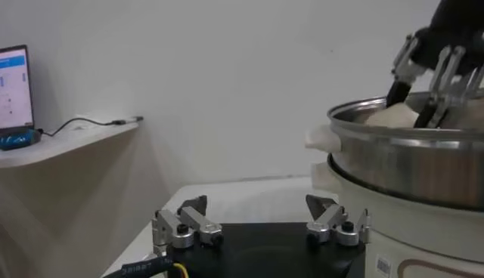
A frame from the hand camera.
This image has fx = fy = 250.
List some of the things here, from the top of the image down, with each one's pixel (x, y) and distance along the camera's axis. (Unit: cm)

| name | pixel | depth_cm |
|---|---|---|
| laptop | [16, 103] | 72.1 |
| blue black device | [13, 140] | 49.6 |
| white electric steamer pot | [422, 190] | 23.2 |

